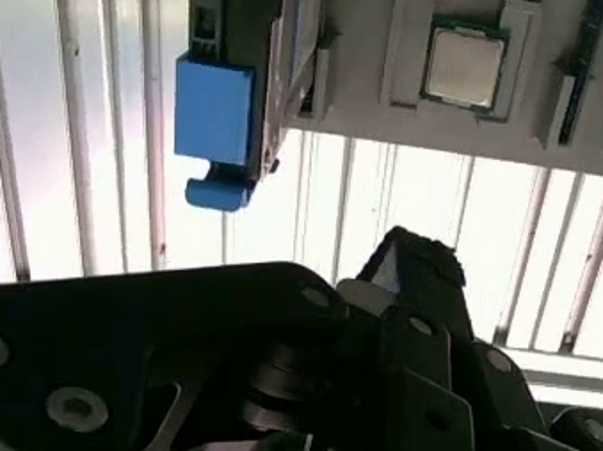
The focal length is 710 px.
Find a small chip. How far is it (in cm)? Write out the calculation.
Position in the image: (465, 63)
Edges: (456, 104), (471, 31)
Apparent size = sqrt((471 - 456)^2 + (104 - 31)^2) = 75 px
Actual size ≈ 3.2 cm
Depth = focal length * actual size / apparent size = 710 * 3.2 / 75 = 30.3 cm
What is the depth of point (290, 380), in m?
0.112
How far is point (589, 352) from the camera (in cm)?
41.8
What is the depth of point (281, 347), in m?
0.110
